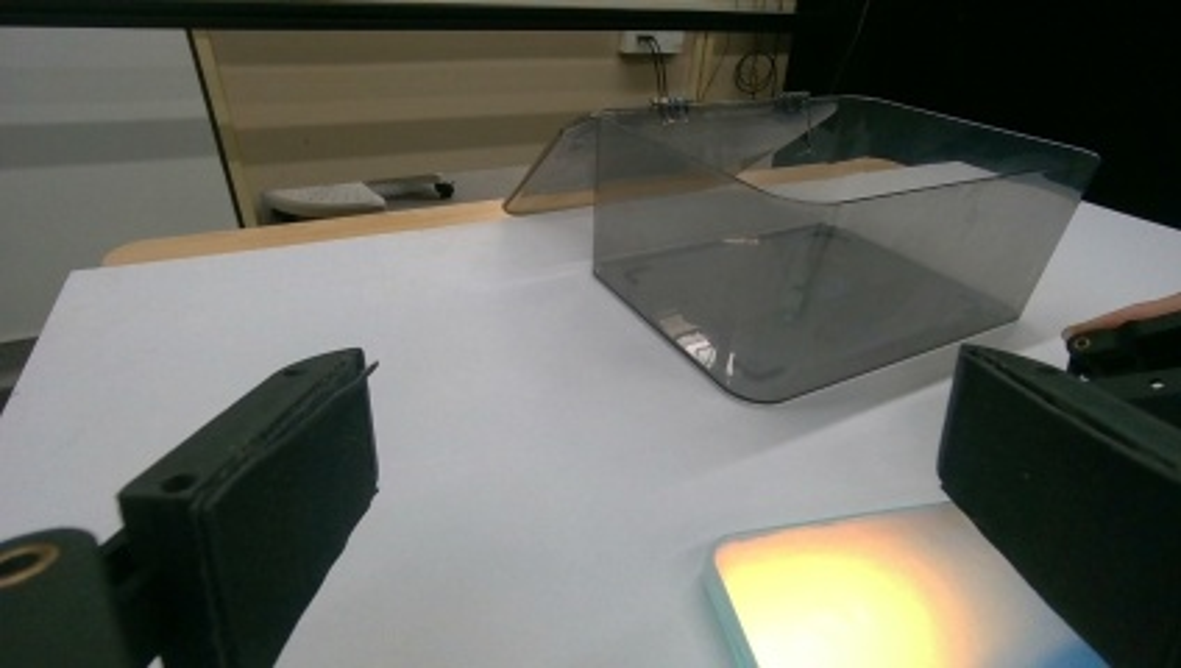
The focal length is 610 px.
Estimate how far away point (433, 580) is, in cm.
18.9
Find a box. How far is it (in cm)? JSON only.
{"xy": [837, 263], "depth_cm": 24.3}
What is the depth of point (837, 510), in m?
0.223
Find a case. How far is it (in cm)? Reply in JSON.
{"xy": [850, 591], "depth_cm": 18.9}
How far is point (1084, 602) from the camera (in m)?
0.069
